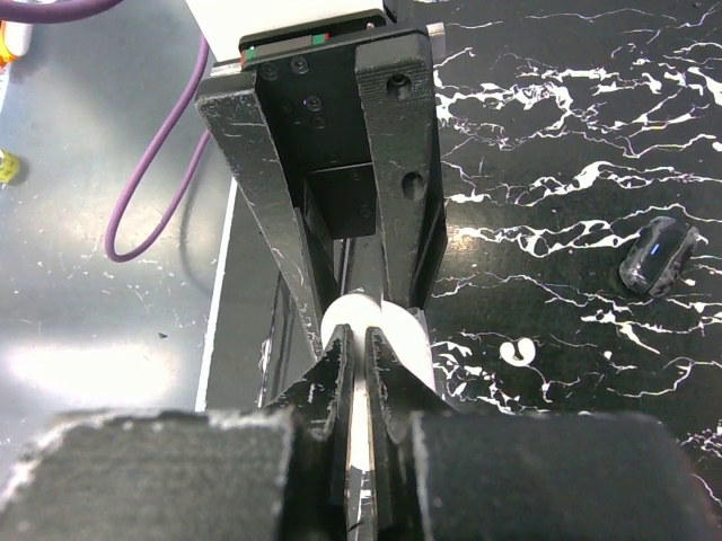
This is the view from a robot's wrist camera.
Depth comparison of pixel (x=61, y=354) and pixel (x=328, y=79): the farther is pixel (x=61, y=354).
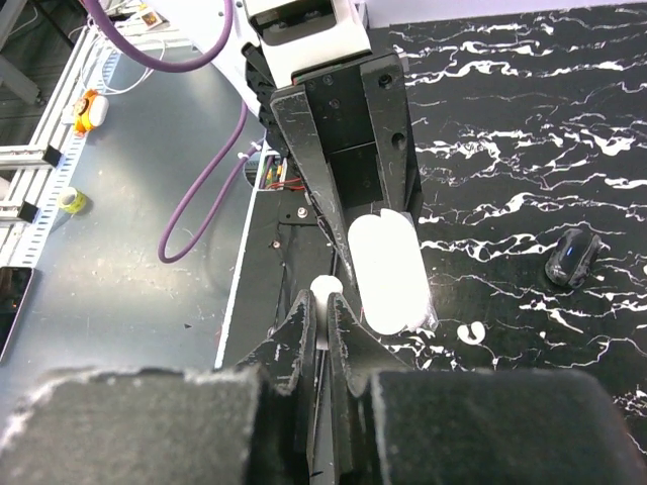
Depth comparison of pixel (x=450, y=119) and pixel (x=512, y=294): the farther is pixel (x=450, y=119).
